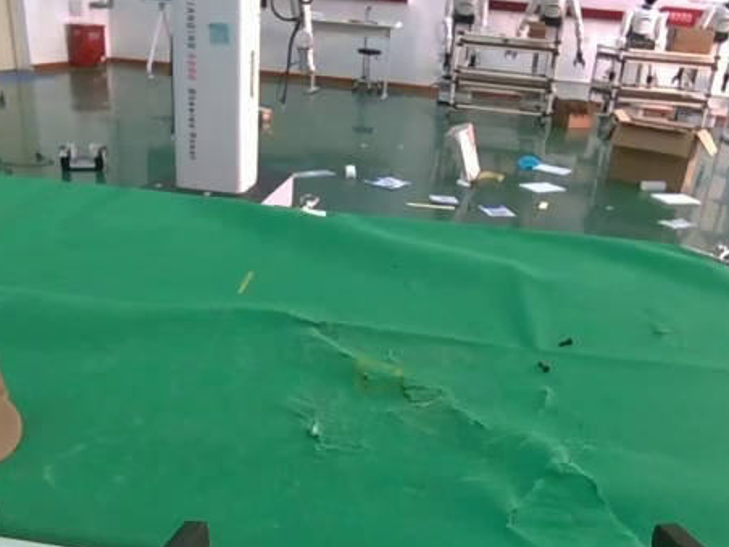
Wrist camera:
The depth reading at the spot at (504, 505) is 0.36 m.
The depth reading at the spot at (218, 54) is 2.35 m.
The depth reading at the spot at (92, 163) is 3.68 m.
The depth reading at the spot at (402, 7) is 6.73 m.
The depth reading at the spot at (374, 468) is 0.38 m.
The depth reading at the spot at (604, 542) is 0.34 m.
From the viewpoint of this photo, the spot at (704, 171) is 4.89 m away.
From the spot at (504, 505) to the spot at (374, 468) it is 0.08 m.
